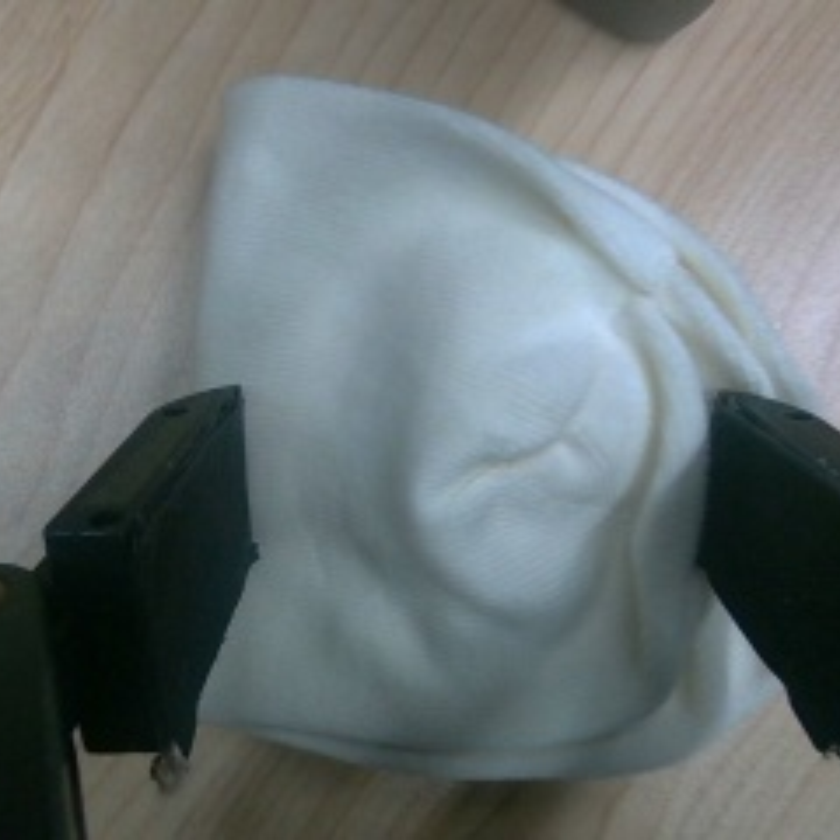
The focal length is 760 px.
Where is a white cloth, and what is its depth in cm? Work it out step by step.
Position in the image: (481, 330)
Endpoints: (450, 776), (527, 144)
Size in pixels = √((527 − 450)² + (776 − 144)²) = 637 px
Physical size ≈ 8.0 cm
Depth = focal length × physical size / size in pixels = 760 × 8.0 / 637 = 9.5 cm
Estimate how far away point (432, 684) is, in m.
0.10
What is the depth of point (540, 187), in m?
0.09
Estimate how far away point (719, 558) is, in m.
0.09
